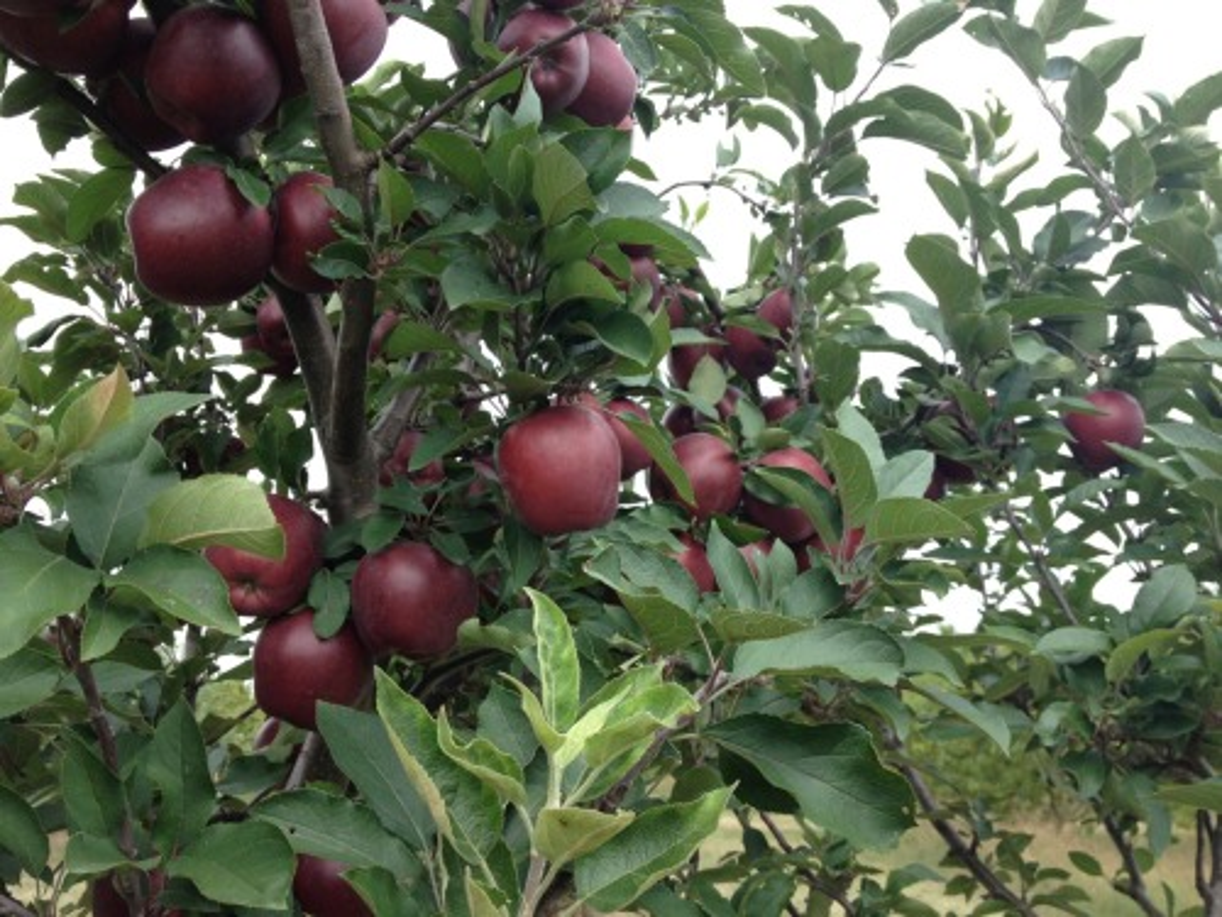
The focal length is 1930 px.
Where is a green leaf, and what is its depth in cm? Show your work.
Position in the image: (824, 776)
Edge pixels: (729, 720), (912, 822)
Size in the image = sqrt((912 - 729)^2 + (822 - 720)^2) = 210 px
True size ≈ 9.5 cm
Distance = focal length * true size / size in the image = 1930 * 9.5 / 210 = 87.3 cm
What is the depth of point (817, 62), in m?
1.31
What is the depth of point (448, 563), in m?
1.05
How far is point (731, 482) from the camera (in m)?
1.14
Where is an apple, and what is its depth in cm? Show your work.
Position in the image: (199, 238)
Edge pixels: (138, 196), (262, 277)
Size in the image = sqrt((262 - 138)^2 + (277 - 196)^2) = 148 px
True size ≈ 7.4 cm
Distance = focal length * true size / size in the image = 1930 * 7.4 / 148 = 96.5 cm
